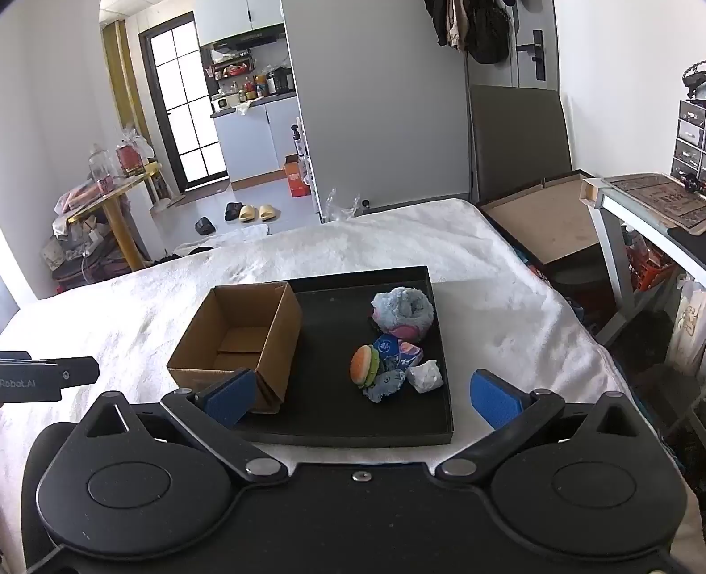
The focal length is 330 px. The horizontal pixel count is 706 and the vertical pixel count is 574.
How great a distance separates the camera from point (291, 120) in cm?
239.2

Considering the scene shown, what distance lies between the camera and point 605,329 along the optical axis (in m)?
0.638

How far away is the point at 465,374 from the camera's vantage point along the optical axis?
1.376 feet

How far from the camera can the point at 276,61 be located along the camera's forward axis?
2.405 metres

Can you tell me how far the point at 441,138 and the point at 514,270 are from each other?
129.1cm

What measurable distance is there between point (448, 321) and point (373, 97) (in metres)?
1.362

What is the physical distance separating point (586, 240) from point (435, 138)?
3.938ft

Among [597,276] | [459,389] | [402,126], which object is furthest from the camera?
[402,126]

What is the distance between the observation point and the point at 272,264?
2.502 feet

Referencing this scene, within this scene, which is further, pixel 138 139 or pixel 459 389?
pixel 138 139

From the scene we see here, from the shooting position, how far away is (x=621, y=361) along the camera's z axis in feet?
1.949

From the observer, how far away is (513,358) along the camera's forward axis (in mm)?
419

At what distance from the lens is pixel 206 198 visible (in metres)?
2.659

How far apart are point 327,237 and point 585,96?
0.901 metres

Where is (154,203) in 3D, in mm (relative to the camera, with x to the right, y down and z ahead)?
(-1904, -802, 2720)

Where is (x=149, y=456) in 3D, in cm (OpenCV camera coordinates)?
(-4.1, 3.4, 5.2)

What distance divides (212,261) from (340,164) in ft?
3.352

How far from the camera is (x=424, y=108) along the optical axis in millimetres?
1503

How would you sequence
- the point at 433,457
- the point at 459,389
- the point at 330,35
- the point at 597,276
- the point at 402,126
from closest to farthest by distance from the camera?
the point at 433,457 → the point at 459,389 → the point at 597,276 → the point at 330,35 → the point at 402,126

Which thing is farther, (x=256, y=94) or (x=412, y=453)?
(x=256, y=94)

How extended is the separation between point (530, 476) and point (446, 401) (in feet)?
1.181

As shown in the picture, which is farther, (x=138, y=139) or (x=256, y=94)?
(x=256, y=94)

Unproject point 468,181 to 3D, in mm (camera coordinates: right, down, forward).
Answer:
(656, -606, 1764)
